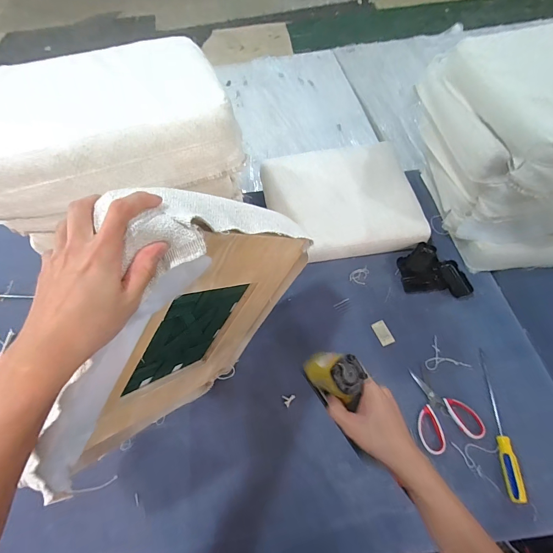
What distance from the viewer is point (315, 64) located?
1873mm

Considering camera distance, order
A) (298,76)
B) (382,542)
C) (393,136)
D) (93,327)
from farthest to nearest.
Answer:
(298,76) > (393,136) > (382,542) > (93,327)

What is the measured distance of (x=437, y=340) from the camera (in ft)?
2.690

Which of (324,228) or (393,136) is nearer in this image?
(324,228)

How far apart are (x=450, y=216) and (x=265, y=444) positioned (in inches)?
30.39

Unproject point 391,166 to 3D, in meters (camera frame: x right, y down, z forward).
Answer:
(0.379, -0.362, 1.078)

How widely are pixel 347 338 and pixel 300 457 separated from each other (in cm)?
29.5

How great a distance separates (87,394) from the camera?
14.93 inches

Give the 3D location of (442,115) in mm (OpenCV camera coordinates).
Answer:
(449, -434, 881)

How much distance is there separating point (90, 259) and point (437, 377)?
775 mm

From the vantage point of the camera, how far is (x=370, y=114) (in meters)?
1.600

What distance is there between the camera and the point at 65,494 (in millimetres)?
481

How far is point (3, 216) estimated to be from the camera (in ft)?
1.852

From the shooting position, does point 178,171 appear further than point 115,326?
Yes

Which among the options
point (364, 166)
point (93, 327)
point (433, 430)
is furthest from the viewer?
point (364, 166)

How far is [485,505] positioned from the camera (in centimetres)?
63.2

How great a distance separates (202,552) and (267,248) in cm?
59.3

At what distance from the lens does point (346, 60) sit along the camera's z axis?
188.2cm

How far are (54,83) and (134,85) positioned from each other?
18.1cm

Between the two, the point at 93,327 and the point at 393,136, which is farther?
the point at 393,136

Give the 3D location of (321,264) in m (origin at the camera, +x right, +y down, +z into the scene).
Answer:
(0.131, -0.034, 0.951)

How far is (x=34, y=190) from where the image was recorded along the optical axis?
53.0cm

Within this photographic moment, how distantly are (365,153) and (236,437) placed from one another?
969 millimetres
